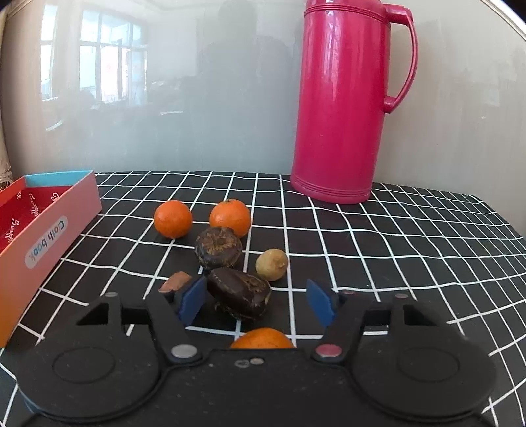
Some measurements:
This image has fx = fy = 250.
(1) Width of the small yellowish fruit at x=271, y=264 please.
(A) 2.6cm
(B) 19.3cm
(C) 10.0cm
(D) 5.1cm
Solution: (A) 2.6cm
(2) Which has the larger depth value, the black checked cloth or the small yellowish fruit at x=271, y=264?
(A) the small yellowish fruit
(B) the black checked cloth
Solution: (B) the black checked cloth
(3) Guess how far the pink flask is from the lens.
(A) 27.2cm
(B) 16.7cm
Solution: (A) 27.2cm
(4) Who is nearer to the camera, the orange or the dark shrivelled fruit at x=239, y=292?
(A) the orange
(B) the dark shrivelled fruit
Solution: (A) the orange
